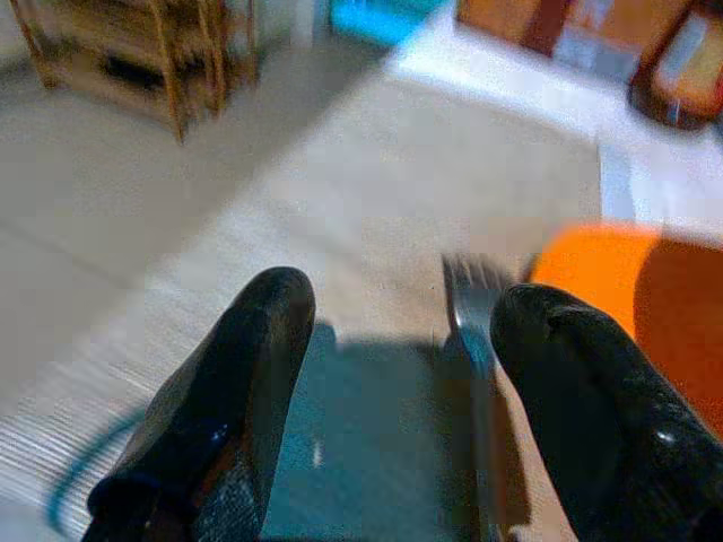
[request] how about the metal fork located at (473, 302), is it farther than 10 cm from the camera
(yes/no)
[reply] yes
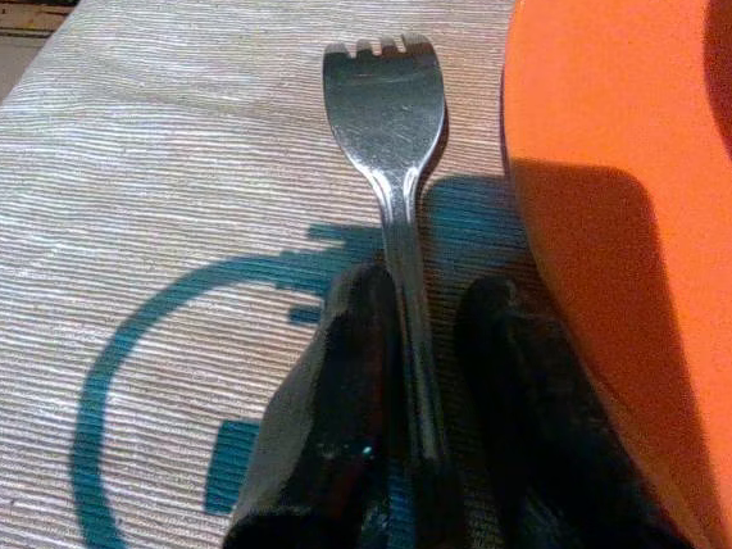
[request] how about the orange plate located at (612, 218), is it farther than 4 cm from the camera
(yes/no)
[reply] yes
